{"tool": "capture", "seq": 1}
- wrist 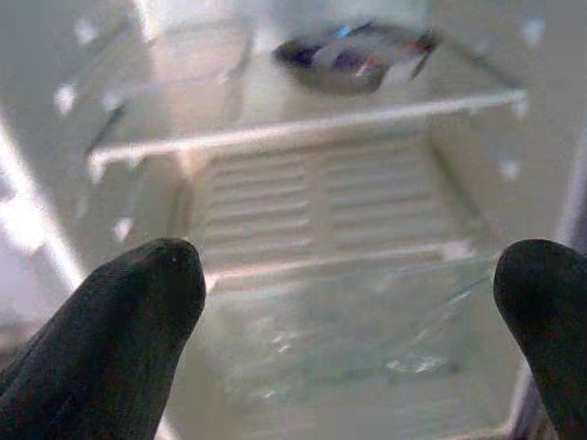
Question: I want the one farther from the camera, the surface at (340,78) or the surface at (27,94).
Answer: The surface at (340,78)

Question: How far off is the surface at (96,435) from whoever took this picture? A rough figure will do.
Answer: 0.06 m

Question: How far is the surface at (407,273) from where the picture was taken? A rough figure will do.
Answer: 0.51 m

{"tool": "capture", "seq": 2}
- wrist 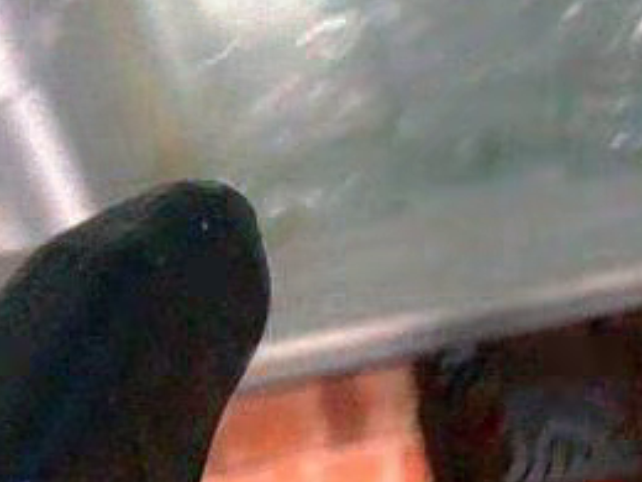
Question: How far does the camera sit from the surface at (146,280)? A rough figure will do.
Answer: 0.08 m

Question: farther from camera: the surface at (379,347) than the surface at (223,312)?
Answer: Yes

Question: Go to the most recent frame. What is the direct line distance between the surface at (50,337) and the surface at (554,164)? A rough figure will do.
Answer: 0.56 m

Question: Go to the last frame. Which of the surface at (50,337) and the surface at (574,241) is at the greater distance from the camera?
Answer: The surface at (574,241)

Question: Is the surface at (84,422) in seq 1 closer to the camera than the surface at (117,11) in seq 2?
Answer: Yes

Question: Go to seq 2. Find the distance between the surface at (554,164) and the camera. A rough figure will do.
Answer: 0.60 m

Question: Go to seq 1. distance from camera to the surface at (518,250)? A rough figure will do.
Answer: 0.09 m

